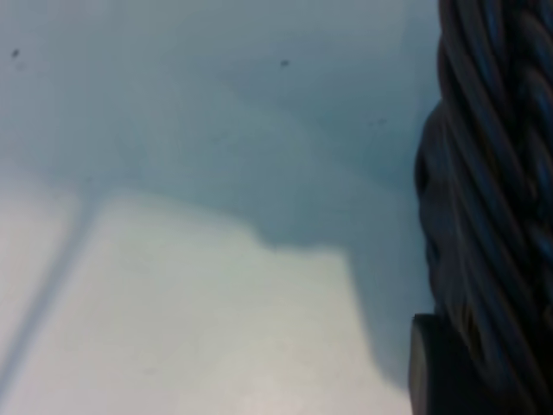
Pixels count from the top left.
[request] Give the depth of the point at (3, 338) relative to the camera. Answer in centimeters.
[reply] 16.9
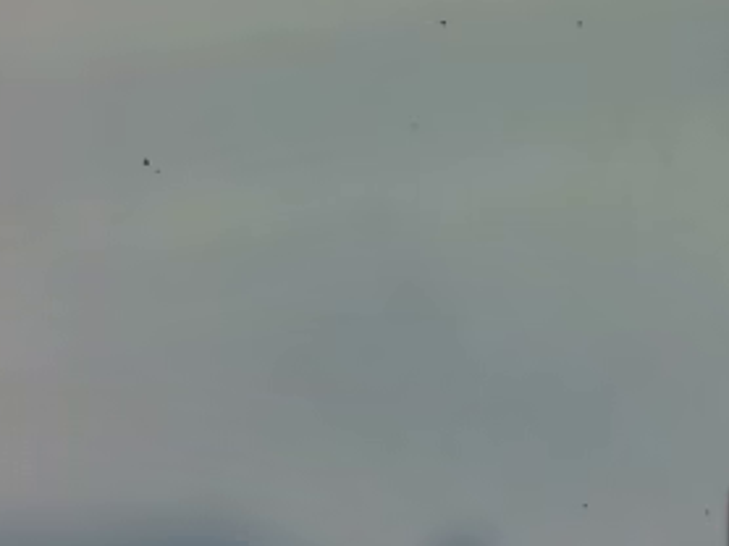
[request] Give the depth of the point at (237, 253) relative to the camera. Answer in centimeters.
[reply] 34.9
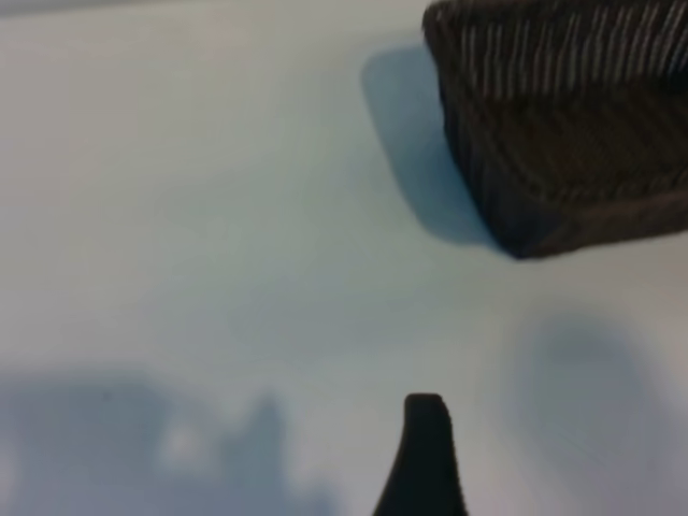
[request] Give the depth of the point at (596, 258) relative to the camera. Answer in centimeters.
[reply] 42.9
